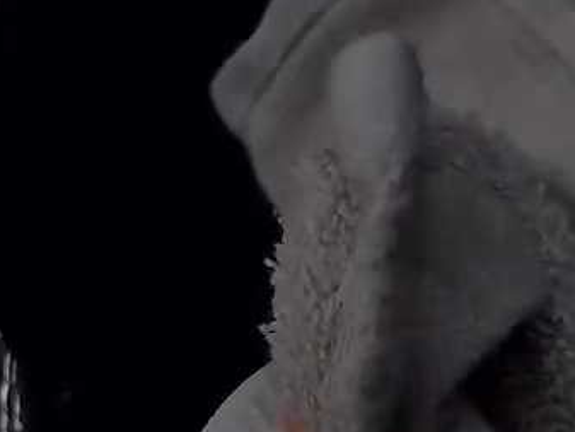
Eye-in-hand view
Say the depth of pixel x=282, y=74. Answer: 22.5 cm
Pixel x=536, y=132 — depth? Answer: 19.1 cm
Please give distance of pixel x=9, y=393 from pixel x=282, y=74. Answer: 16.8 cm
What is the distance between the camera and pixel x=574, y=70? Answer: 18.7 cm
I'd like the distance from the camera to pixel x=388, y=2. Answer: 21.2 cm
How far is pixel x=302, y=33 from where the picture was taken? Answer: 22.2 cm
whats closer to the camera pixel x=275, y=24 or pixel x=9, y=393 Answer: Pixel x=275, y=24
